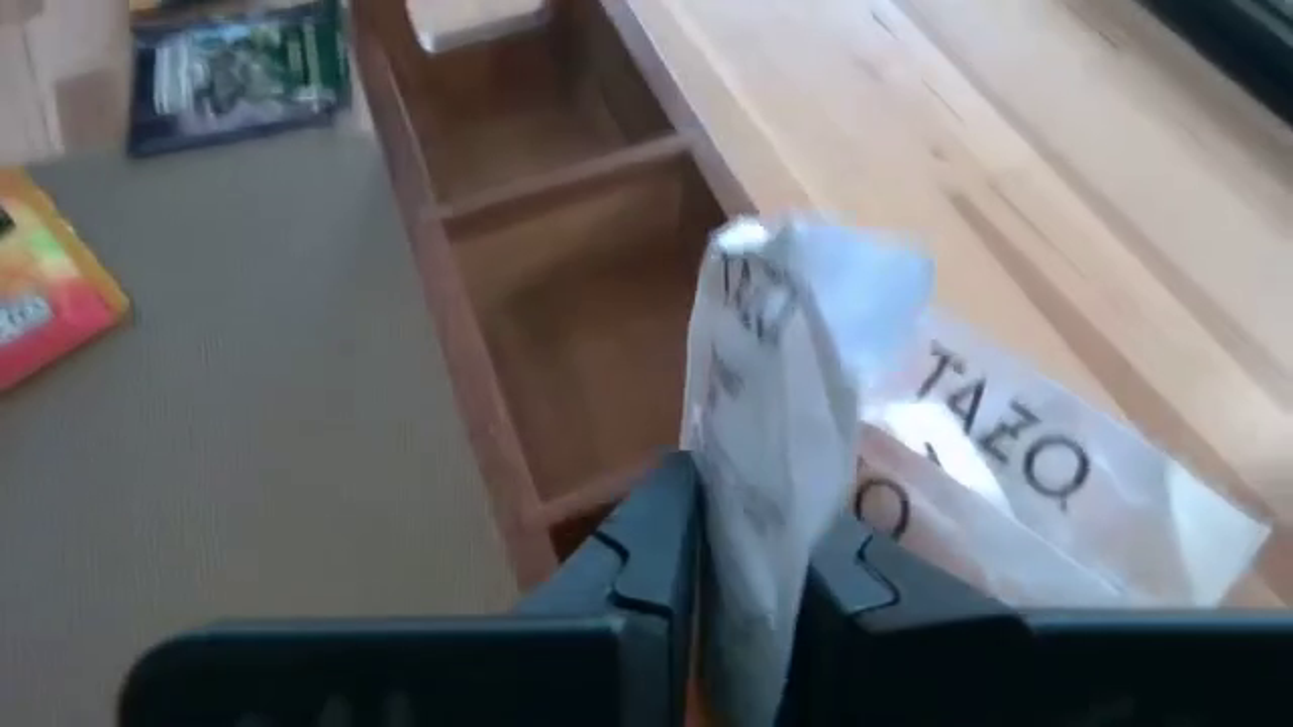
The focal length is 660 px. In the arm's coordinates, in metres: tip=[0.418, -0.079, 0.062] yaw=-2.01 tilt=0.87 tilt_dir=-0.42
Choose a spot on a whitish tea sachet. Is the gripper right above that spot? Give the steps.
Whitish tea sachet: at (764, 404)
Going straight down, the gripper lands at: (722, 477)
Offset right in the image ≈ 0.002 m
Offset up in the image ≈ -0.006 m (measured in the arm's xy plane; from this camera angle, the point appears above the landing spot)
Image right, in the arm's axes = (cos(yaw), sin(yaw)) = (cos(-2.01), sin(-2.01)) = (-0.425, -0.905)
Image up, in the arm's axes = (-sin(yaw), cos(yaw)) = (0.905, -0.425)
Move = offset right × image right + offset up × image up = 0.002 × (-0.425, -0.905) + (-0.006) × (0.905, -0.425) = (-0.006, 0.001) m
Target = tip + move = (0.418, -0.079) + (-0.006, 0.001) = (0.412, -0.078) m
Length of the move = √((-0.006)² + 0.001²) = 0.006 m
Lined up (within 0.02 m)? 0.006 < 0.02, so yes
